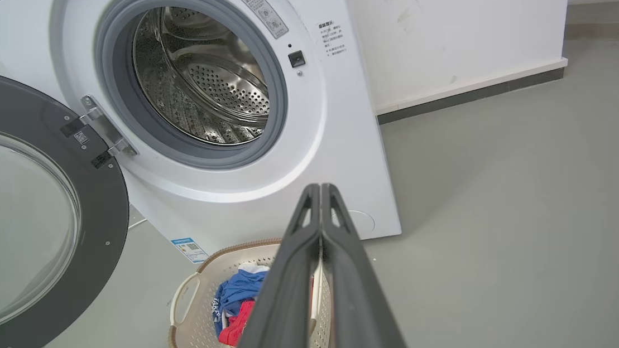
Please compute the straight-line distance between pixel <90, 110> and the door near <33, 212>. Round it. Answer in a sentence. Answer: A straight line from pixel <90, 110> to the door near <33, 212> would be 0.20m long.
Which of these two is further from the camera: the door near <33, 212>, pixel <598, 53>? Answer in a sentence. Answer: Of the door near <33, 212> and pixel <598, 53>, the more remote from the camera is pixel <598, 53>.
the depth at pixel <168, 302>? Round it. Answer in a sentence. Answer: Pixel <168, 302> has a depth from the camera of 0.79m.
Distance of pixel <15, 97> from the lens? Round it. Answer in a sentence. Answer: From the lens, pixel <15, 97> is about 0.43m away.
Between pixel <616, 80> and pixel <598, 53>, what's the distance? Round it. Answer in a sentence. Answer: The vector from pixel <616, 80> to pixel <598, 53> has a length of 0.23m.
Tell me the distance from the viewpoint to pixel <608, 242>. Round it. Answer in a sentence. Answer: Pixel <608, 242> sits 0.50m from the camera.
